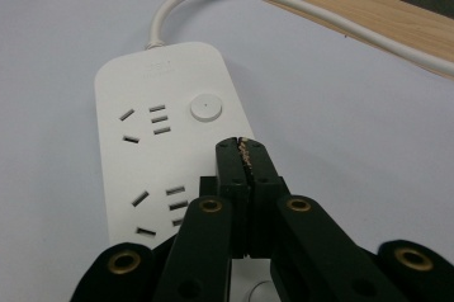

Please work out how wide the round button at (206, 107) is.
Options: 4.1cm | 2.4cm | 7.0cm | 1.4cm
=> 1.4cm
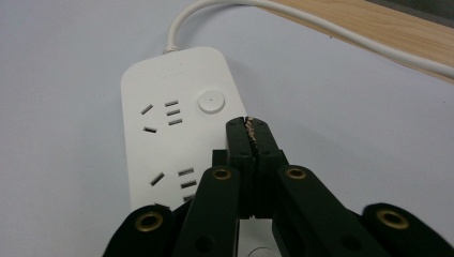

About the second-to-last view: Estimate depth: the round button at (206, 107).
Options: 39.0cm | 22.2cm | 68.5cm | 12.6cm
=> 12.6cm
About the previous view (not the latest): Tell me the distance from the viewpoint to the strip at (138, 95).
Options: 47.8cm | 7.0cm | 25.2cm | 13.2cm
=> 13.2cm
